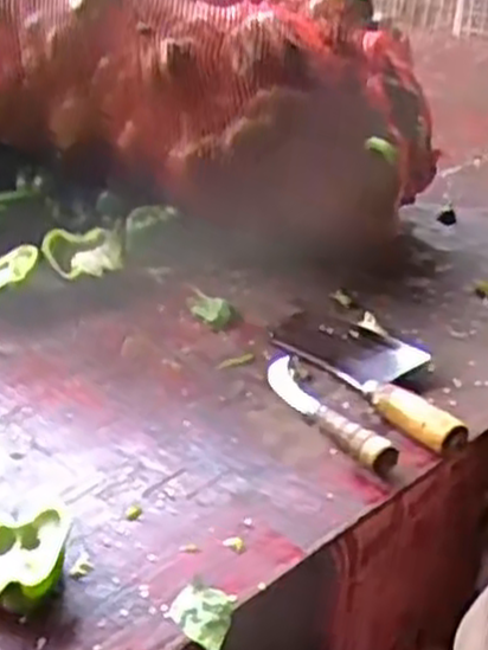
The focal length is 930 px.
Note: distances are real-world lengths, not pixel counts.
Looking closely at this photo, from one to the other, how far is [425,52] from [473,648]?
1201 mm

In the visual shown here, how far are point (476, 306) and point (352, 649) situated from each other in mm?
356

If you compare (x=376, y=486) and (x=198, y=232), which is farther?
(x=198, y=232)

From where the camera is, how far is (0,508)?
2.231 feet

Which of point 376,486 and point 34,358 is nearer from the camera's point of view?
point 376,486

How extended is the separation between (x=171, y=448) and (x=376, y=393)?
17.9 centimetres

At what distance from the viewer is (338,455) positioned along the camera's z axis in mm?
733

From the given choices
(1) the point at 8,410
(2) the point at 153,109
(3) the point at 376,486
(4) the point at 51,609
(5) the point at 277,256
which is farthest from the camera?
(5) the point at 277,256

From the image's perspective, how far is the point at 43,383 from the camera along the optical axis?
826 millimetres

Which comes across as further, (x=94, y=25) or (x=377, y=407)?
(x=94, y=25)

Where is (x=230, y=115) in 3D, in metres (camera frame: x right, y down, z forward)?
(-0.014, -0.208, 0.941)

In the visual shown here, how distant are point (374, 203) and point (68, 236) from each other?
0.323 meters

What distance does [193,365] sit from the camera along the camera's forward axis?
85.4cm

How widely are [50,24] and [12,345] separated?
0.342 meters

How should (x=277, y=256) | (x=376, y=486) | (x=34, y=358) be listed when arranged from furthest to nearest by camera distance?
(x=277, y=256)
(x=34, y=358)
(x=376, y=486)

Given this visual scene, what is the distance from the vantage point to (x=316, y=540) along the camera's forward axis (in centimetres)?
65.5

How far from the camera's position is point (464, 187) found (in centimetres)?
119.7

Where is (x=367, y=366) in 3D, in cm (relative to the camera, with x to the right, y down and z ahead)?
(11.0, 3.8, 84.2)

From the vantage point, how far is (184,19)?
3.103 ft

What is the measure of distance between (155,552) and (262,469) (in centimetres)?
12.1

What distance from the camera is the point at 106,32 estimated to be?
955 millimetres

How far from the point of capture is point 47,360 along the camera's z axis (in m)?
0.861

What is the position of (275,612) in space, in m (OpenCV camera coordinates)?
(0.028, 0.254, 0.810)
